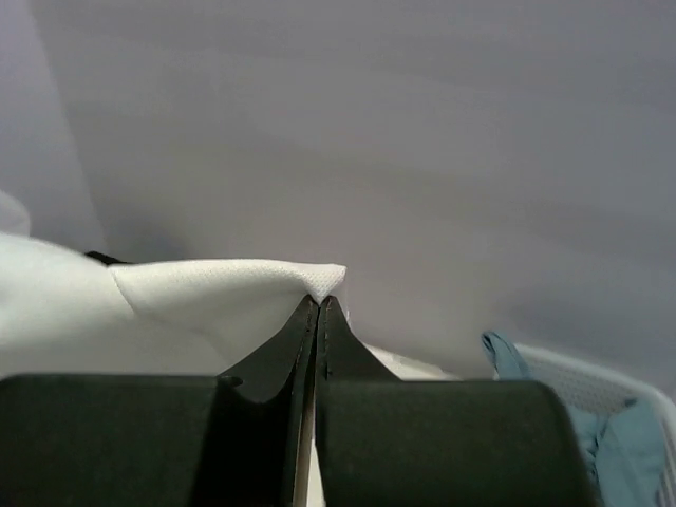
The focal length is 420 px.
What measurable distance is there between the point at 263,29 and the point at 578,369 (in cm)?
72.8

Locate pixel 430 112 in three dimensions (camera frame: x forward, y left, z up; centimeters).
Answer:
(57.4, -12.8, 20.5)

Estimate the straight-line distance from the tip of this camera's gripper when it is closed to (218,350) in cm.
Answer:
4.9

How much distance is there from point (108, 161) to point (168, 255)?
23.5cm

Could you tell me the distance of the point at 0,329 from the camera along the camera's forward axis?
0.15 metres

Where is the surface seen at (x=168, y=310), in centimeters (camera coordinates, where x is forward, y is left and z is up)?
(15.6, 6.4, -1.9)

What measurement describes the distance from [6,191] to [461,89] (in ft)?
2.72

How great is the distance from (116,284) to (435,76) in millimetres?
513

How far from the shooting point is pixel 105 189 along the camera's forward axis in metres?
0.92

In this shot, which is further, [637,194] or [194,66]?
[194,66]

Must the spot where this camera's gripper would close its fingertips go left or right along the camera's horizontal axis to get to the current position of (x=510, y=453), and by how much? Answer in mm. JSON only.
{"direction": "right", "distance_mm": 19}

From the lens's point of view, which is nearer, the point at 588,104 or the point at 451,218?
the point at 588,104

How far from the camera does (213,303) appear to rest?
0.507 ft

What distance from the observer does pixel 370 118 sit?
611 millimetres

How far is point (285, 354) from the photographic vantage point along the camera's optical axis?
3.57 inches

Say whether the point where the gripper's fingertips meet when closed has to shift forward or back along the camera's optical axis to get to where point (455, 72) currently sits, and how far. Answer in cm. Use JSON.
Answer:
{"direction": "forward", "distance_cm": 38.7}

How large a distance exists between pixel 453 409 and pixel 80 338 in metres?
0.17

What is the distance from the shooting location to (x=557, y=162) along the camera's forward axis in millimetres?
546

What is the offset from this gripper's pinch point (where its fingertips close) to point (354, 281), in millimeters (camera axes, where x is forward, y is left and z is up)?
(633, -37, -24)

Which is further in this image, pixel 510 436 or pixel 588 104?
pixel 588 104

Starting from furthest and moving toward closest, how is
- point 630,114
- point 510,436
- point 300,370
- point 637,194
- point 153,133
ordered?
point 153,133, point 637,194, point 630,114, point 300,370, point 510,436

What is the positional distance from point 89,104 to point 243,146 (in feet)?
1.15

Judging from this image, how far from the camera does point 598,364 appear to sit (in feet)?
2.23

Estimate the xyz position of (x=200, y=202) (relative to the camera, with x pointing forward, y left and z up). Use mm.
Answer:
(827, 277, 115)

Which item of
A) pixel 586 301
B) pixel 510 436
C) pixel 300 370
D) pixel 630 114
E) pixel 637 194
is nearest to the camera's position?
pixel 510 436

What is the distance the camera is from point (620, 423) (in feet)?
1.98

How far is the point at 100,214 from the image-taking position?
0.97 meters
